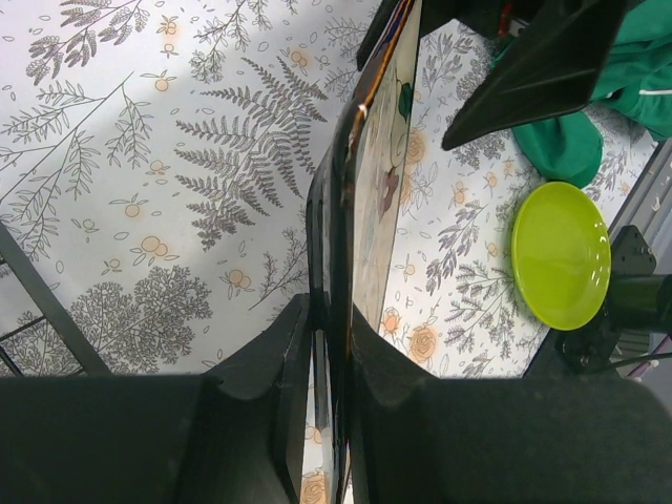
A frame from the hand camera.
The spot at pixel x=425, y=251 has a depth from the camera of 36.3 cm.
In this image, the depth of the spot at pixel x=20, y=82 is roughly 24.2 cm.
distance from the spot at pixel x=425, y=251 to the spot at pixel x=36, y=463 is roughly 35.1 cm
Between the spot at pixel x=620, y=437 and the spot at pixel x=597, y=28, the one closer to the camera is the spot at pixel x=620, y=437.
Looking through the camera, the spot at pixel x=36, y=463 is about 2.9 cm away.
